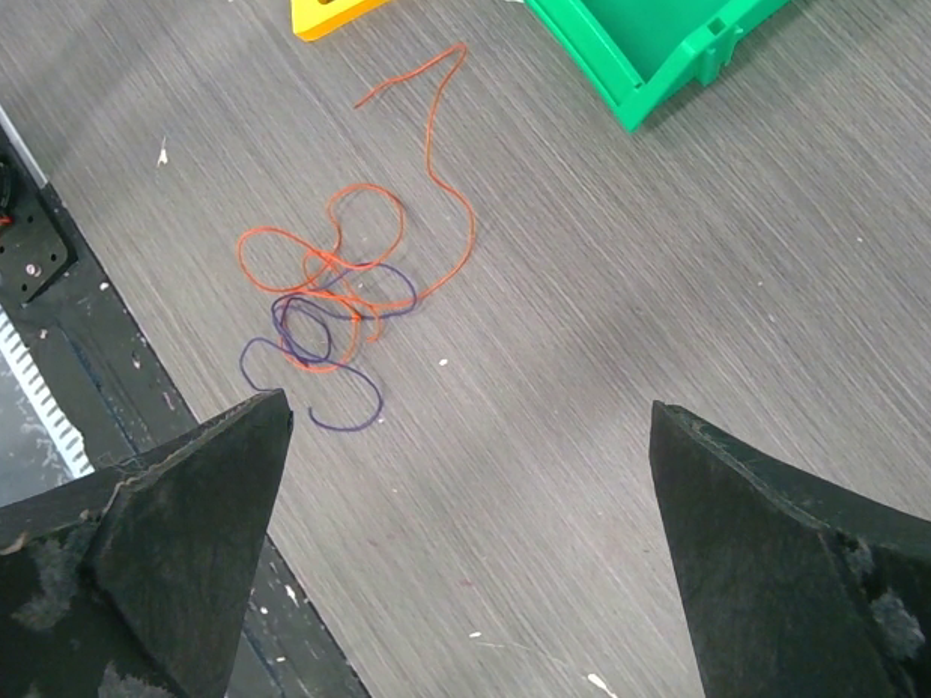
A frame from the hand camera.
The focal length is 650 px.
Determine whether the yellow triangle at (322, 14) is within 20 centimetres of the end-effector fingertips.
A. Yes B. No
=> B
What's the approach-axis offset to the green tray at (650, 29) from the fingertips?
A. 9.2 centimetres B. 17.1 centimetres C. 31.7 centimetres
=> C
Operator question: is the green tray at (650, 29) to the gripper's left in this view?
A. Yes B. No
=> B
